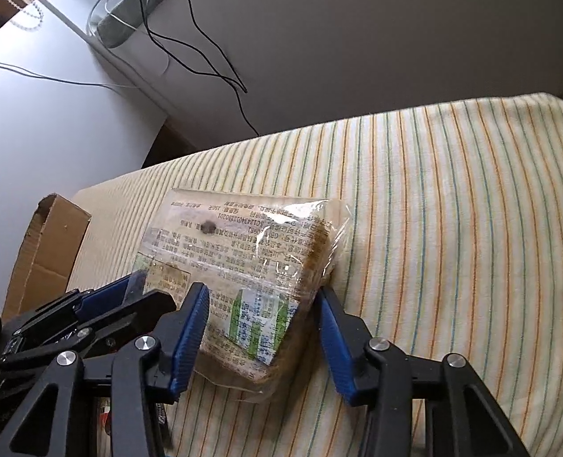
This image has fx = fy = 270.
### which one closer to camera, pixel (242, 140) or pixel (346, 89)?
Pixel (346, 89)

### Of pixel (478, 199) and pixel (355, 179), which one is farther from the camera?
Pixel (355, 179)

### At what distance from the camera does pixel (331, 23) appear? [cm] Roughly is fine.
35 cm

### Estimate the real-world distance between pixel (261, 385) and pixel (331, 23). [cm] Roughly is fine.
48 cm

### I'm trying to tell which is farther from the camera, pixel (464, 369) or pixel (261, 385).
Pixel (261, 385)

